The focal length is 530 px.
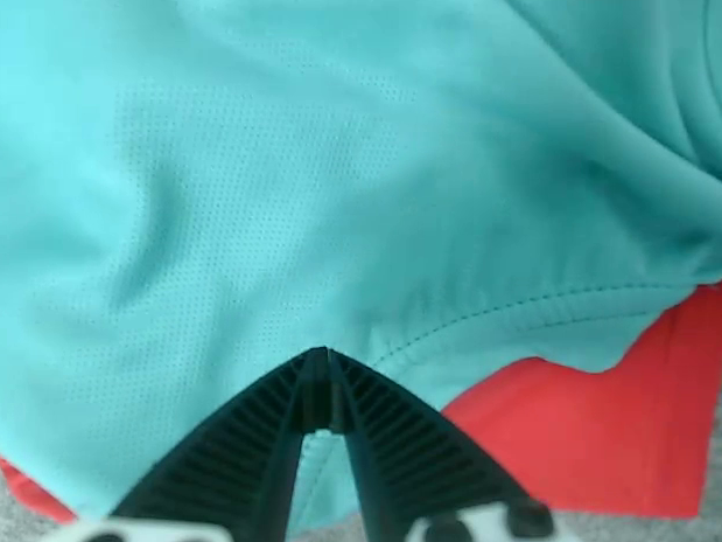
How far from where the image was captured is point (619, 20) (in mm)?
114

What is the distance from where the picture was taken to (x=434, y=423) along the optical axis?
9.9 centimetres

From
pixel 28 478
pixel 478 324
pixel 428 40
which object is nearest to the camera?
pixel 428 40

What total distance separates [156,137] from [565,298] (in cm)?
10.6

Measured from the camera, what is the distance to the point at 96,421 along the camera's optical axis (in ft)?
0.404

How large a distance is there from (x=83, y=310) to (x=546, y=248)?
11.3cm

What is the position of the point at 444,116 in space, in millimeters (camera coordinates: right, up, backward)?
(20, 37, -126)

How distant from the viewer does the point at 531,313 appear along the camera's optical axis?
0.454ft

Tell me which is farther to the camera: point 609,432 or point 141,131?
point 609,432

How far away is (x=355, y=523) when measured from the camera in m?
0.176

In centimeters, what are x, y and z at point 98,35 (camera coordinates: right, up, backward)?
(-5.7, 5.1, -11.4)

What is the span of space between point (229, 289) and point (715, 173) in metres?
0.120

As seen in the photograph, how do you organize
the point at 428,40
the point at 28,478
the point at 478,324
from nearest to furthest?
1. the point at 428,40
2. the point at 478,324
3. the point at 28,478

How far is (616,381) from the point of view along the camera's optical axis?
0.153m

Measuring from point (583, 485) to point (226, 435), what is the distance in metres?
0.119

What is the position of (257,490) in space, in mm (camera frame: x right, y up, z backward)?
(-17, -36, -86)

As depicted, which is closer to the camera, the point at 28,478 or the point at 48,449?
the point at 48,449

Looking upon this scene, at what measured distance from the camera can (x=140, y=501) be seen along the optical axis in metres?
0.083

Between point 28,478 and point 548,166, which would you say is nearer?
point 548,166

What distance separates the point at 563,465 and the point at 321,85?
0.427 ft

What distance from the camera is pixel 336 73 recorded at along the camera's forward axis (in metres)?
0.122

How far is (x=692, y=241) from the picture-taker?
5.17 inches

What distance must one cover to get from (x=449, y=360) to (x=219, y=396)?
0.063 meters
